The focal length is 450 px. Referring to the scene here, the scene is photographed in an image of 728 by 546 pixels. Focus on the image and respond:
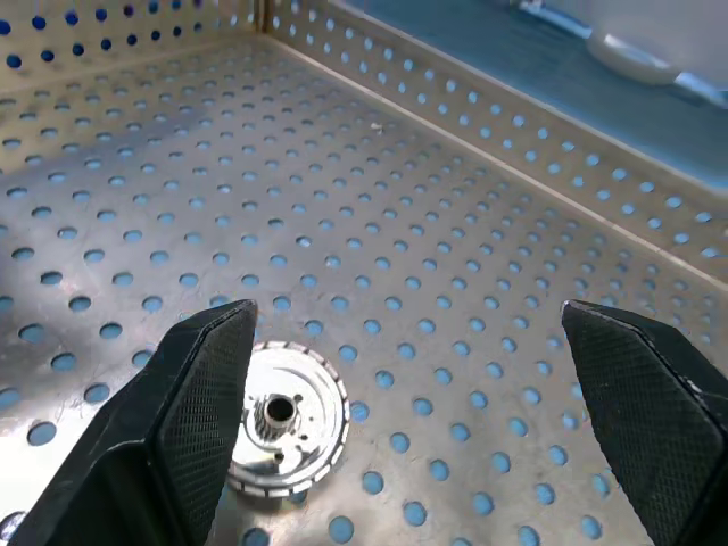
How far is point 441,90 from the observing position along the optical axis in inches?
10.50

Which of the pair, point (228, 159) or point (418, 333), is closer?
point (418, 333)

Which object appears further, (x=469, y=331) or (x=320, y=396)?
(x=469, y=331)

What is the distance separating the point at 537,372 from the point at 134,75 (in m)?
0.25

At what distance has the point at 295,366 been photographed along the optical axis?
142 mm

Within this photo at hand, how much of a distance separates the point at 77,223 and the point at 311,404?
0.11 meters

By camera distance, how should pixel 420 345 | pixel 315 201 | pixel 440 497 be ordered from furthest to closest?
pixel 315 201
pixel 420 345
pixel 440 497

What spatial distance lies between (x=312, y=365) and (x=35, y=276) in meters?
0.10

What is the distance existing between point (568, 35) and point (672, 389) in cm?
53.4

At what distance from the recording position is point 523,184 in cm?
26.0

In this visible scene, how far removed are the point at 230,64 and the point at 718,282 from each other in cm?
30.4

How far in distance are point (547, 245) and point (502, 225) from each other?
0.03m

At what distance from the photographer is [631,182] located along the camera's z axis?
0.24m

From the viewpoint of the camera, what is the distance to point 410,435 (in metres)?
0.14

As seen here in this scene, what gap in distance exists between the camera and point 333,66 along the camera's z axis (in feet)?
0.96

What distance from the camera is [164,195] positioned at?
0.612 feet

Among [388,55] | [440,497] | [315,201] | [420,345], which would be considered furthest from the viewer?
[388,55]

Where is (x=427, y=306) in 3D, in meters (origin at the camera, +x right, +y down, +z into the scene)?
(0.028, 0.013, 0.180)

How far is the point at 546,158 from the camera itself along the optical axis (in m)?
0.26

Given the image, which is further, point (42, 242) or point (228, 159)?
point (228, 159)

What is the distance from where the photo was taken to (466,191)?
0.24m

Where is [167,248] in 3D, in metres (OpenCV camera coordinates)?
(-0.071, -0.010, 0.168)

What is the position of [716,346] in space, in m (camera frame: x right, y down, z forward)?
(0.164, 0.033, 0.202)
